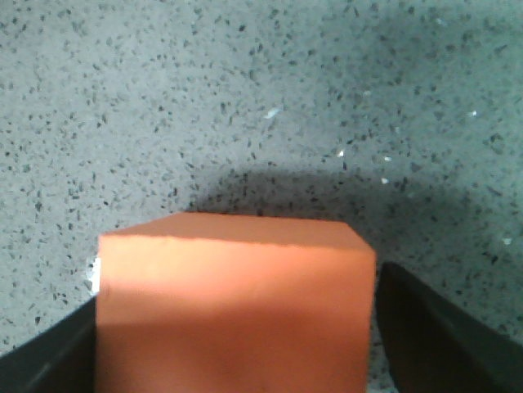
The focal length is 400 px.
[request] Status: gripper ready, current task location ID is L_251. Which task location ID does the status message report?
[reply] L_251
[request] Measure the gap from the fingertips to the orange block @ (233,304).
[reply] 3.3 centimeters.
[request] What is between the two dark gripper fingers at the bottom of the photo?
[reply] An orange block-like object is between the two dark fingers.
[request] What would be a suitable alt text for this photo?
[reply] A close-up of an orange block-like object between dark gripper fingers above a speckled grey surface.
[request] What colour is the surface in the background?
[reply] Grey with dark specks
